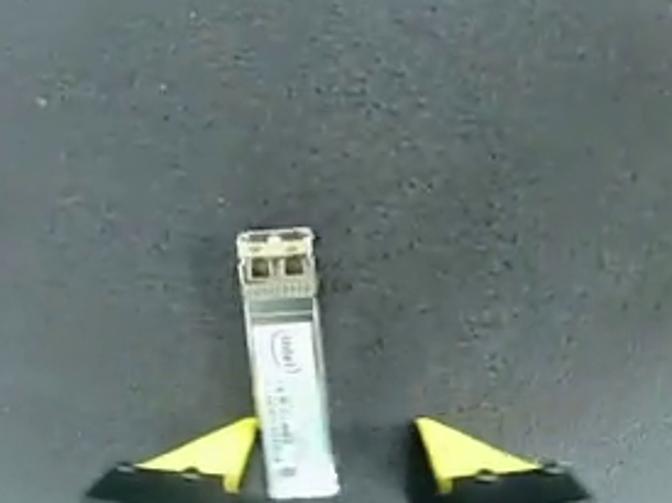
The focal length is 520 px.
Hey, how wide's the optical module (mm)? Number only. 13
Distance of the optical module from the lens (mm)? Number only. 91
